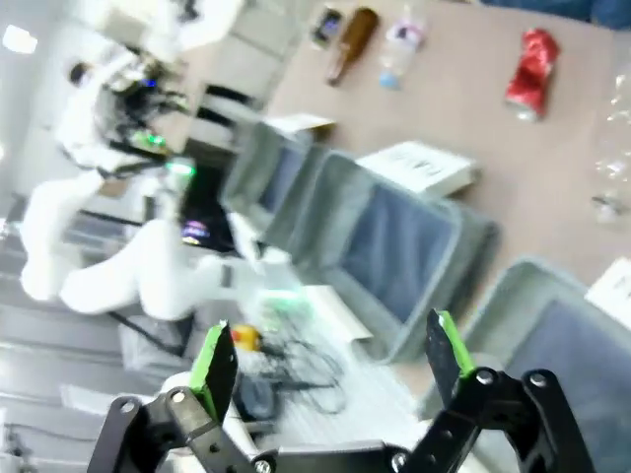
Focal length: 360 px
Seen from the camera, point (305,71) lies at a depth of 31.7 in.
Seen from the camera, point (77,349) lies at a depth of 113.8 in.
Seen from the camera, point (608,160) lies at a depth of 12.3 in.
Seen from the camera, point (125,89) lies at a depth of 22.1 in.
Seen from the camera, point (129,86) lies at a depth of 22.3 in.
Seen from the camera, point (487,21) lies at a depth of 17.8 in.
